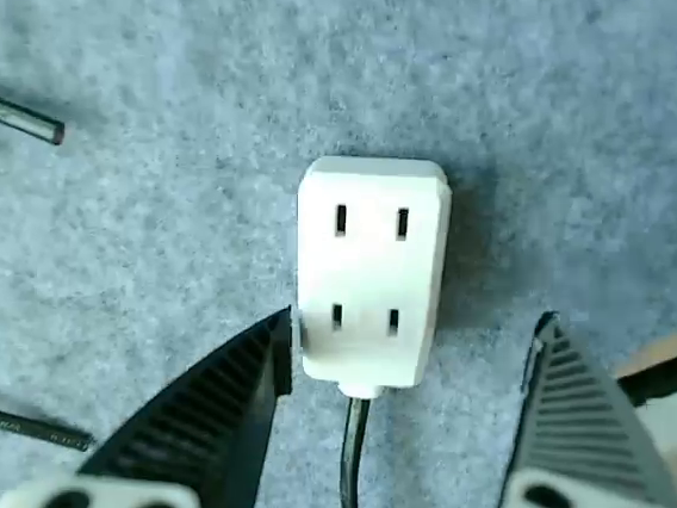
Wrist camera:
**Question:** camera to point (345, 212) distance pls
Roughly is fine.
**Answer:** 4 in.

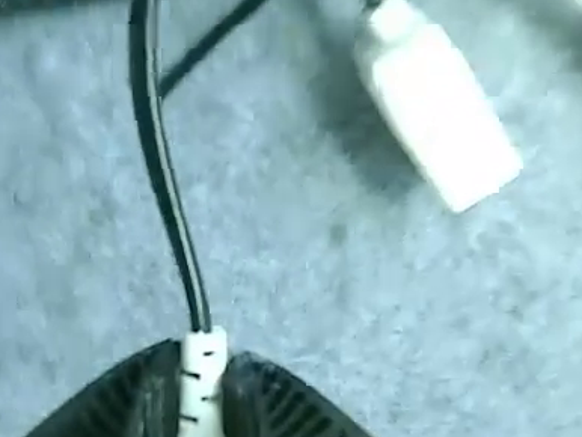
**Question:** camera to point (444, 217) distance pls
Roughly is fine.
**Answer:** 9 in.

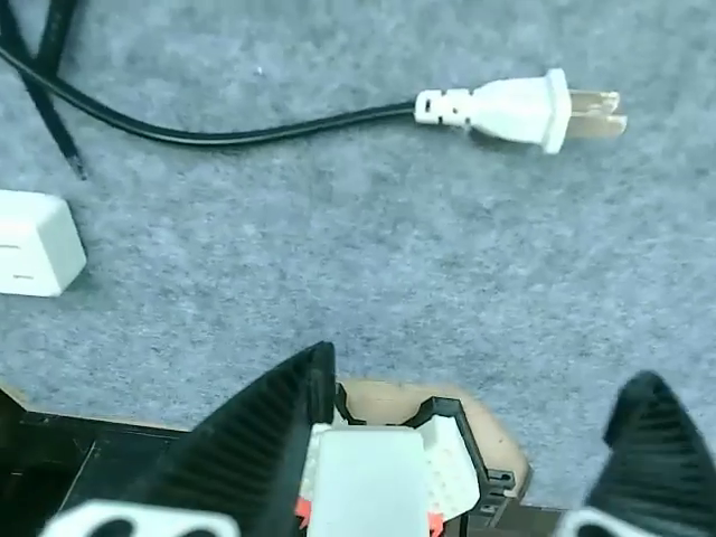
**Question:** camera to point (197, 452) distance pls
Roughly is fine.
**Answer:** 3 in.

